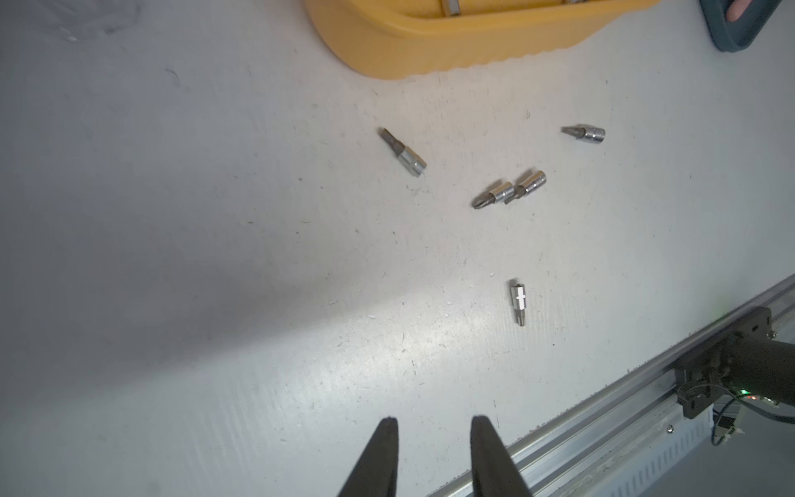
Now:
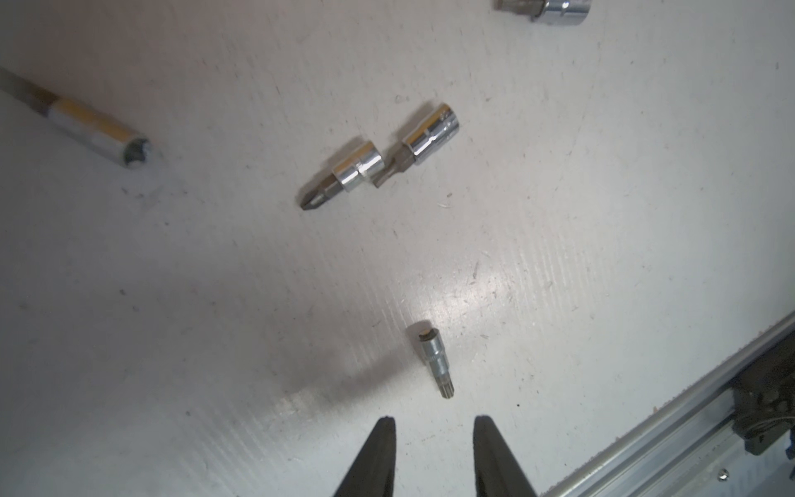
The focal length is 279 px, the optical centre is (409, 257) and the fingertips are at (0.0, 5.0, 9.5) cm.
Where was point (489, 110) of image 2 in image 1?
[554, 176]
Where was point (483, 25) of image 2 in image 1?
[555, 138]
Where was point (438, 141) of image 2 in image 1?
[536, 187]
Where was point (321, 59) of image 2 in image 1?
[490, 142]
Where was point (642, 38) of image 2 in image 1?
[625, 154]
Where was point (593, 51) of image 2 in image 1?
[602, 156]
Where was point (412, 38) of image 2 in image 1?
[526, 139]
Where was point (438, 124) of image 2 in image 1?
[538, 179]
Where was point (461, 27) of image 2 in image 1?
[546, 137]
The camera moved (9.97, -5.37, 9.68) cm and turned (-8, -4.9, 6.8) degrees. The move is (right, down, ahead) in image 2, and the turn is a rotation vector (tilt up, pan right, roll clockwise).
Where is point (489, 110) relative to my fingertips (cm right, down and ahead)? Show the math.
Same point in image 1: (554, 176)
Lens distortion: small
With the camera's turn undone = (554, 176) rotated by (8, 4.9, -6.8) degrees = (581, 106)
Disparity in x = 581 − 489 = 92 px
Pixels from centre = 581 − 409 = 172 px
Depth = (focal length × move right − pixels from centre × move ahead) ÷ disparity = (279 × 9.97 − 172 × 9.68) ÷ 92 = (2781.63 − 1664.96) ÷ 92 = 1116.67 ÷ 92 = 12.1 cm
Right of the camera ≈ 3.5 cm
Down from the camera ≈ -6.0 cm
Offset = (right, down, depth) − fingertips = (3.5, -6.0, 12.1) − (0.0, 5.0, 9.5) = (3.5, -11.0, 2.6) cm
Between the fingers? no
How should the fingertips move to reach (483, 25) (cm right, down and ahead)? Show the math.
Same point in image 1: (555, 138)
Lens distortion: small
With the camera's turn undone = (555, 138) rotated by (8, 4.9, -6.8) degrees = (581, 60)
Disparity in x = 581 − 483 = 98 px
Pixels from centre = 581 − 409 = 172 px
Depth = (focal length × move right − pixels from centre × move ahead) ÷ disparity = (279 × 9.97 − 172 × 9.68) ÷ 98 = (2781.63 − 1664.96) ÷ 98 = 1116.67 ÷ 98 = 11.4 cm
Right of the camera ≈ 3.0 cm
Down from the camera ≈ -8.9 cm
Offset = (right, down, depth) − fingertips = (3.0, -8.9, 11.4) − (0.0, 5.0, 9.5) = (3.0, -13.9, 1.9) cm
Between the fingers? no
